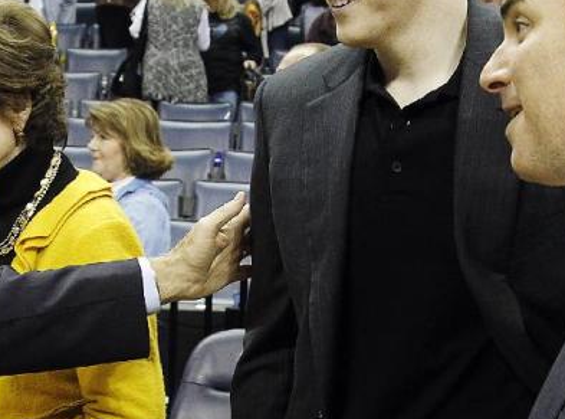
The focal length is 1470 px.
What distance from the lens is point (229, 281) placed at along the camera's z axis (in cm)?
231

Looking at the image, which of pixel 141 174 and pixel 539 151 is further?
pixel 141 174

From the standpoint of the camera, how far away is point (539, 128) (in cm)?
154

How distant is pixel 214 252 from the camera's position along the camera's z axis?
2260 mm

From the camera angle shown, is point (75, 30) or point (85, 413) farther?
point (75, 30)

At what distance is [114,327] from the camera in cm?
219

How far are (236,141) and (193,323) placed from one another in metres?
3.85

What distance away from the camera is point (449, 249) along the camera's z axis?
2.02 m

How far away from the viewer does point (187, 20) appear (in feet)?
30.3

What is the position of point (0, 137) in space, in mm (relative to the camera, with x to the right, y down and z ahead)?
(-475, -122, 2462)

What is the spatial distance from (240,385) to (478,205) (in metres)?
0.49

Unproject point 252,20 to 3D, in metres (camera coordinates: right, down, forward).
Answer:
(-0.20, -1.24, 9.85)

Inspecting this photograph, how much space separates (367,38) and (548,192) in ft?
1.08

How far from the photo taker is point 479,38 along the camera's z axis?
2.09 meters

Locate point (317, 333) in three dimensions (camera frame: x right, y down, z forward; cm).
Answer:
(5, 17, 204)

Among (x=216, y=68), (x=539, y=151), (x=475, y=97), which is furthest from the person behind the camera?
(x=216, y=68)

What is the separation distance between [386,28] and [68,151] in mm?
5901

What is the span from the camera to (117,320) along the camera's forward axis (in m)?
2.19

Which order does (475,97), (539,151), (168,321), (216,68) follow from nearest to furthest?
(539,151) < (475,97) < (168,321) < (216,68)

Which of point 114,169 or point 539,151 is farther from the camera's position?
point 114,169

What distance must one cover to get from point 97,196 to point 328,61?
1.65 ft

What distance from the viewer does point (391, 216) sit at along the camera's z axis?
6.74 ft

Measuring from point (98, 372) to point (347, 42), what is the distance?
0.67 m
